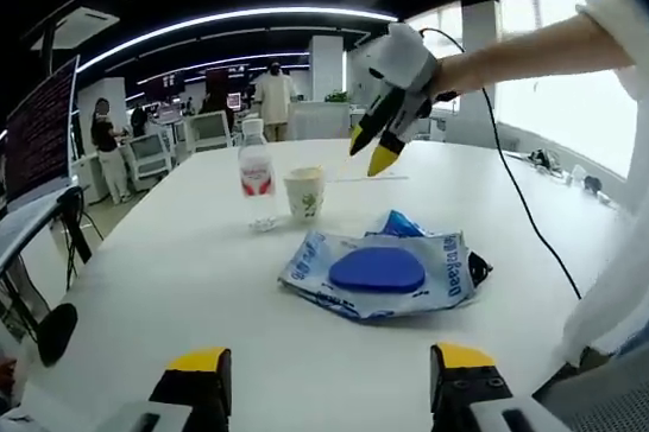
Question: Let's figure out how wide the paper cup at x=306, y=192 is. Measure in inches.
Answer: about 2.2 inches

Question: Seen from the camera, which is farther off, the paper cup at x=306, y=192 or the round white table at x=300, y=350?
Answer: the paper cup

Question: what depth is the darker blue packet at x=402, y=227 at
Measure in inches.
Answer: about 13.8 inches

